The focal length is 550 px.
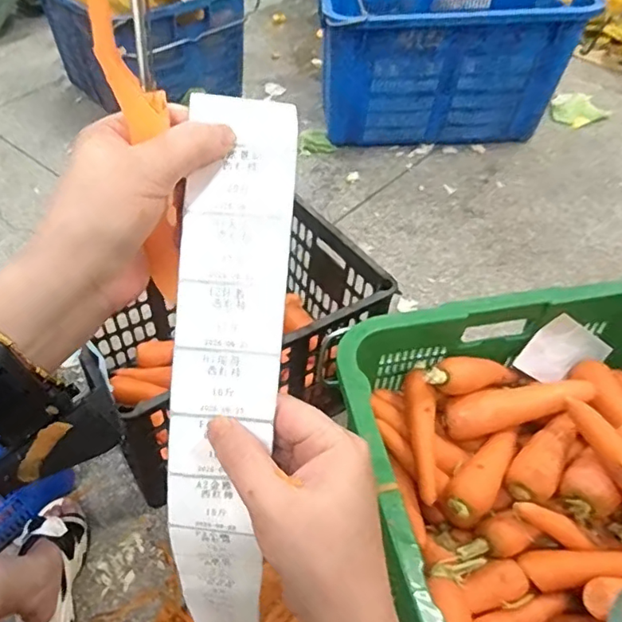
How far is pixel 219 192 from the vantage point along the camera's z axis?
10.29 inches

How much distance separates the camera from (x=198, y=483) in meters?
0.263

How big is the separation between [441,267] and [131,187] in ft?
4.026

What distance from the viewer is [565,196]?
1598 mm

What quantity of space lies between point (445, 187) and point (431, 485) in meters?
1.091

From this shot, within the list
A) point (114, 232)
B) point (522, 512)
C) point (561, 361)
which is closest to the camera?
point (114, 232)

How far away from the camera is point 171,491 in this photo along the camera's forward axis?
0.864ft

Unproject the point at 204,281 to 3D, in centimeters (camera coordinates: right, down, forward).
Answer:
(-5.2, -1.3, 25.9)

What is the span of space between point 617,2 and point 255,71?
132.2 centimetres

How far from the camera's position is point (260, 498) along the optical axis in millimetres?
221

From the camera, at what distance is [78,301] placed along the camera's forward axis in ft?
0.762

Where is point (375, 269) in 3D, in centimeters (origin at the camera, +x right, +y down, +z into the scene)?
(9.8, -6.3, 93.3)

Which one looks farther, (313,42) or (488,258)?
(313,42)

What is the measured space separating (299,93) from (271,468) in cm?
203.6

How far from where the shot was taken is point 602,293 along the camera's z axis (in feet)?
2.599

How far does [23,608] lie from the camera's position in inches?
25.18

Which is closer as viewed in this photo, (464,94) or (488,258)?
(488,258)

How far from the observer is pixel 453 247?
144.5 cm

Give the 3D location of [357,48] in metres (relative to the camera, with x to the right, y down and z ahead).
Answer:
(0.108, -0.683, 1.556)

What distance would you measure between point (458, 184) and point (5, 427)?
5.074ft

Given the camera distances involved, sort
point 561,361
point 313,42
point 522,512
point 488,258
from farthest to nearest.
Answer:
point 313,42
point 488,258
point 561,361
point 522,512

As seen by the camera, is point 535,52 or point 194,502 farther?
point 535,52

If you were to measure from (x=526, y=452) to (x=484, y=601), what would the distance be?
0.625 ft
